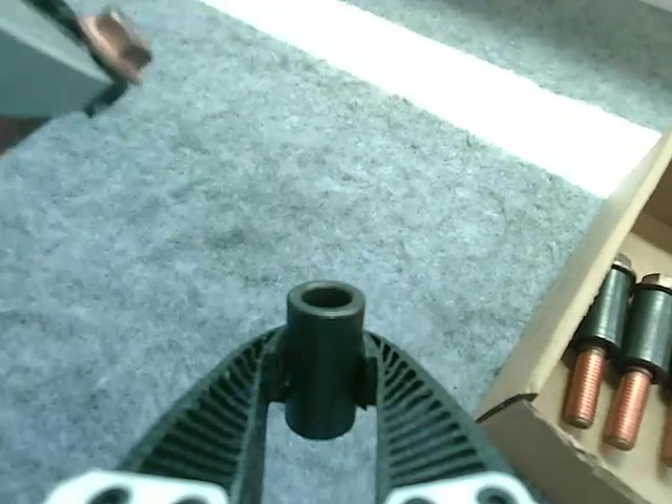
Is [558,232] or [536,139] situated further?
[536,139]

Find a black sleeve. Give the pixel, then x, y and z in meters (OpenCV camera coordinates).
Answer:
[323,352], at (-0.005, 0.022, 0.106)

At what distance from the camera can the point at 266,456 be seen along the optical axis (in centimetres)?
16.1

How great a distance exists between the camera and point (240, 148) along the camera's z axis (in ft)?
0.755

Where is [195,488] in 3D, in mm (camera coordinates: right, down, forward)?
(-23, 35, 70)

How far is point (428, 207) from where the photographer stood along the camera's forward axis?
225mm

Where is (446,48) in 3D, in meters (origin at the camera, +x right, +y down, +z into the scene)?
(0.061, -0.125, 0.292)

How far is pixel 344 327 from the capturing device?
4.10 inches

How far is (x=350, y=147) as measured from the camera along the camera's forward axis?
0.239 m

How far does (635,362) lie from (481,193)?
0.099 m

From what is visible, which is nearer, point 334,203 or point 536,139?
point 334,203

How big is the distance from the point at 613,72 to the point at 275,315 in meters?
0.264

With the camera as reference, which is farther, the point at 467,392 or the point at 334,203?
the point at 334,203

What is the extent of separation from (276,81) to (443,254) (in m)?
0.133

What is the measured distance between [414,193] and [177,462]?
0.172 metres

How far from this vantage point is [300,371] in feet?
0.359

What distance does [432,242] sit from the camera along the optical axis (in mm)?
214

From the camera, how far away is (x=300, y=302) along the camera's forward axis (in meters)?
0.107
